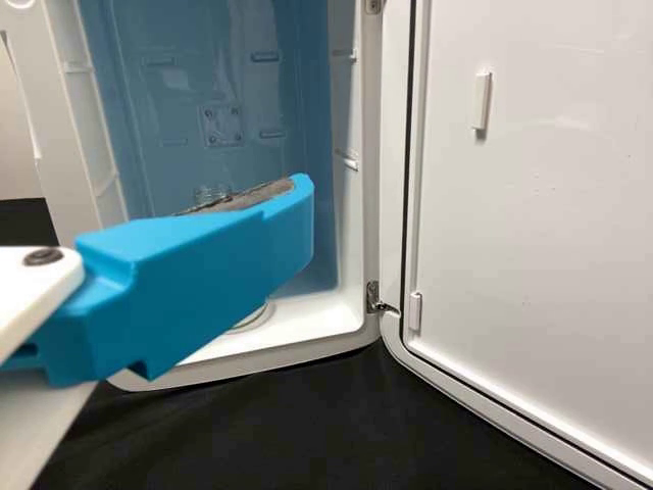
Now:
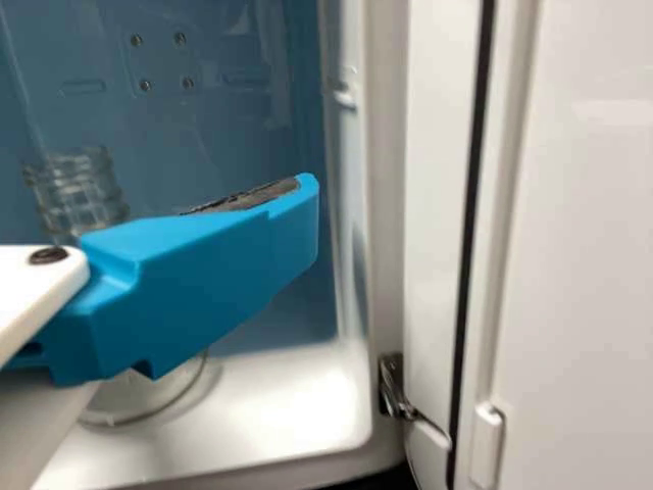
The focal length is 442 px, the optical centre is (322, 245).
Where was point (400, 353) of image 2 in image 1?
[377, 281]
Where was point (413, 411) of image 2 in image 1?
[384, 305]
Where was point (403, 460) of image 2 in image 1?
[379, 335]
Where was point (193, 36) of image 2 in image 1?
[242, 110]
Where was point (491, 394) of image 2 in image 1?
[416, 287]
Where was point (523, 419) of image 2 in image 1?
[428, 294]
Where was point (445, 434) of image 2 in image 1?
[398, 311]
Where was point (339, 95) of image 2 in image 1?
[346, 160]
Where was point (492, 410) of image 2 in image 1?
[416, 293]
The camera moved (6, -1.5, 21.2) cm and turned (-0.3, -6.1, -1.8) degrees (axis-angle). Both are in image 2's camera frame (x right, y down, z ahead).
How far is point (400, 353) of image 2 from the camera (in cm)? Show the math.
Match in image 1: (377, 281)
Lens distortion: small
Corrected for the turn = (377, 281) rotated by (0.3, 6.1, 1.8) degrees = (424, 282)
Disparity in y = 282 - 353 = -71 px
Pixels from centre = 282 - 245 = 37 px
Depth = (focal length * move down - pixels from centre * move ahead) / disparity = (442 * (-1.5) - 37 * 21.2) / (-71) = (-663 - 784.4) / (-71) = -1447.4 / (-71) = 20.4 cm
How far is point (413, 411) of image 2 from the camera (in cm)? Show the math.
Match in image 1: (384, 305)
Lens distortion: small
Corrected for the turn = (384, 305) rotated by (0.3, 6.1, 1.8) degrees = (431, 307)
Disparity in y = 307 - 411 = -104 px
Pixels from centre = 307 - 245 = 62 px
Depth = (focal length * move down - pixels from centre * move ahead) / disparity = (442 * (-1.5) - 62 * 21.2) / (-104) = (-663 - 1314.4) / (-104) = -1977.4 / (-104) = 19.0 cm
